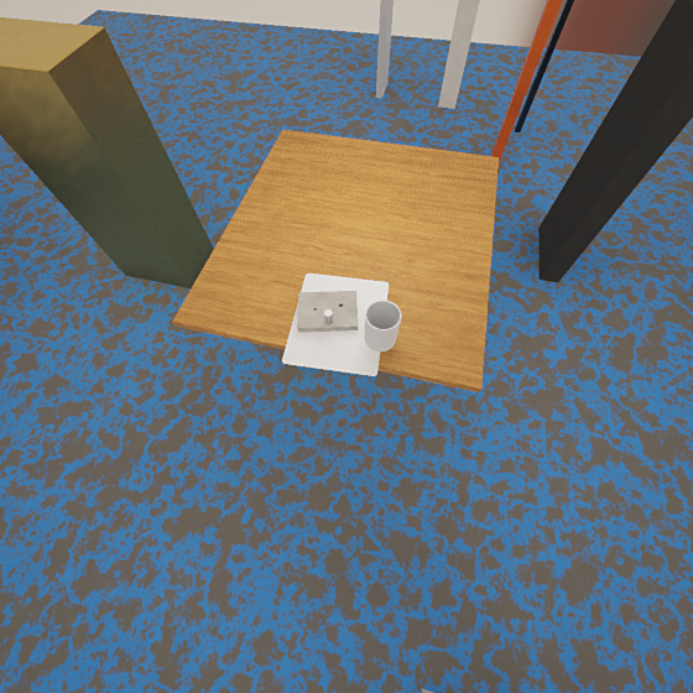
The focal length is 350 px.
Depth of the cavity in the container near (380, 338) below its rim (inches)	5
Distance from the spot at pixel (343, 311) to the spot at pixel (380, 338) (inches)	7
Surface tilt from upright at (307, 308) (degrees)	89
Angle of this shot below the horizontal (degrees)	62
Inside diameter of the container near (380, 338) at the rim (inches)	4
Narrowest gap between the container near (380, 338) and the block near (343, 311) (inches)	1
